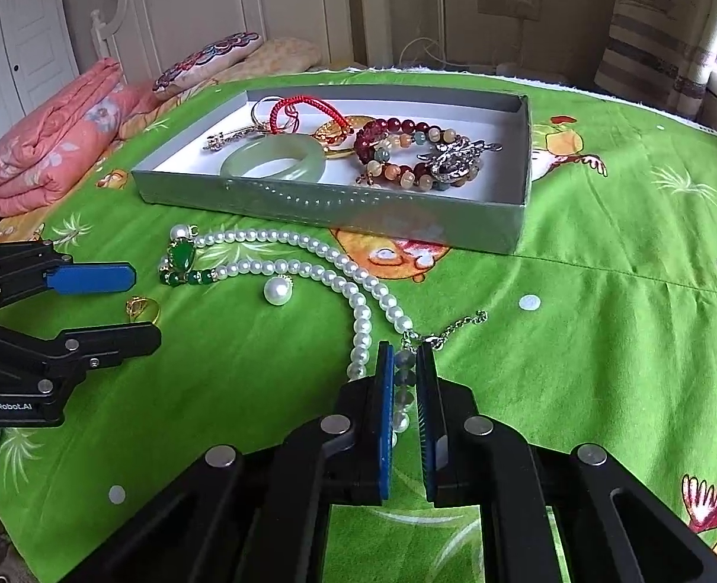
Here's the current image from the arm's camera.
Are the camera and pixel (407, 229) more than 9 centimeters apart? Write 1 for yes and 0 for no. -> 1
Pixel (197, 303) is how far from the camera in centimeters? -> Approximately 18.5 centimeters.
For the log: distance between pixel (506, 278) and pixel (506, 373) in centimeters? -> Approximately 5.2 centimeters.
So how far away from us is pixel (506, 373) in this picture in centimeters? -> Approximately 13.4 centimeters.
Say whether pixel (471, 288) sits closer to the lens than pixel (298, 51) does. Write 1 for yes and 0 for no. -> 1
